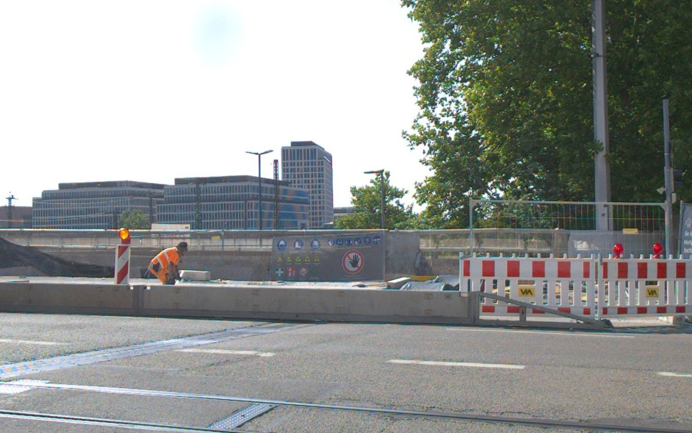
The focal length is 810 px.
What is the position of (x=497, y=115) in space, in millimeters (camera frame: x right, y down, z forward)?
(4424, -2814, 23654)

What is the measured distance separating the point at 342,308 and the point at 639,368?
5.96 meters

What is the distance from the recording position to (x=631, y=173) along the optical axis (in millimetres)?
22057

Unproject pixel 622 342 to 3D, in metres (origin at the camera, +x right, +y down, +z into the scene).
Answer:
(3.60, 1.57, 10.56)

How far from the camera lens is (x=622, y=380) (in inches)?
307

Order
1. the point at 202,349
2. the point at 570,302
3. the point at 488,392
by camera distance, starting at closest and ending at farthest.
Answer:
the point at 488,392 → the point at 202,349 → the point at 570,302

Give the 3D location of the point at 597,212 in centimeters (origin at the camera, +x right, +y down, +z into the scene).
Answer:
(682, -9, 2191)

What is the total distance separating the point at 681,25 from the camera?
1998 centimetres

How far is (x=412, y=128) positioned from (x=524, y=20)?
20.2ft

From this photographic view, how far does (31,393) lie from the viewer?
727cm

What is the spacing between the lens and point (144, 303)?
14.7 metres

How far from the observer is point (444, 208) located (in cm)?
2861

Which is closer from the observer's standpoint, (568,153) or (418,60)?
(568,153)

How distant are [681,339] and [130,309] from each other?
9193 millimetres

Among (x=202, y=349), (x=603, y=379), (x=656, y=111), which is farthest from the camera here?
(x=656, y=111)

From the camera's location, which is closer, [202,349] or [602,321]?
[202,349]

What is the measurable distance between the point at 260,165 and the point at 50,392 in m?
43.4

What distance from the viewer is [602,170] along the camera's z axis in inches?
856

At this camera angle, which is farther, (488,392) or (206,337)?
(206,337)

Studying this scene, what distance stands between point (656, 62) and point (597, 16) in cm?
211

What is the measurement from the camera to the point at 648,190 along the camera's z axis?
72.0 ft

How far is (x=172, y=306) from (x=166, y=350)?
4598 mm

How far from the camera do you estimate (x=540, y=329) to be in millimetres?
12107
